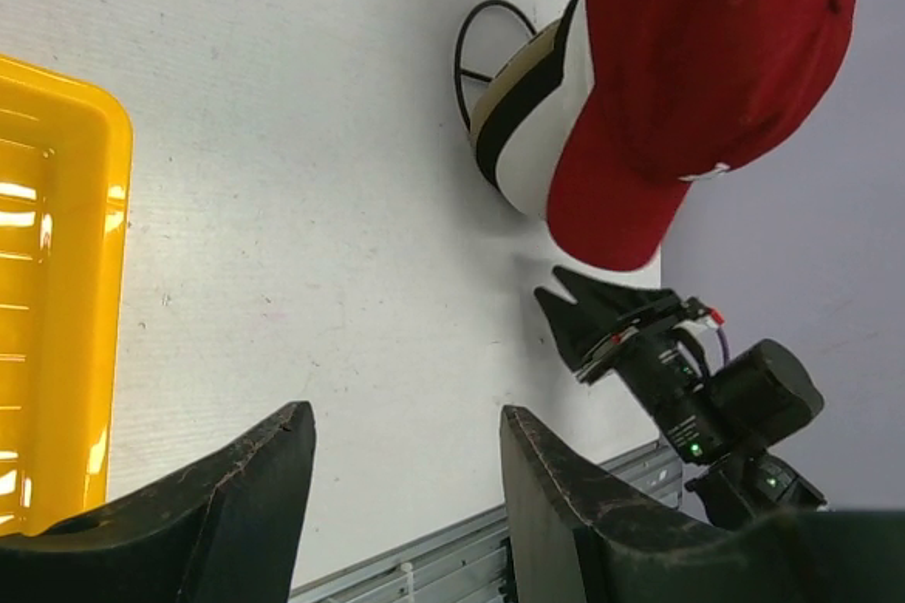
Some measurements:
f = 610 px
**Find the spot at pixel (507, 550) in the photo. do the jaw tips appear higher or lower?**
Higher.

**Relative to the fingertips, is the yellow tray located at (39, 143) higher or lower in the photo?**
Higher.

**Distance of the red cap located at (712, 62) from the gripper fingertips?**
303 millimetres.

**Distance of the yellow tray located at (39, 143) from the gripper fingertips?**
253 millimetres.

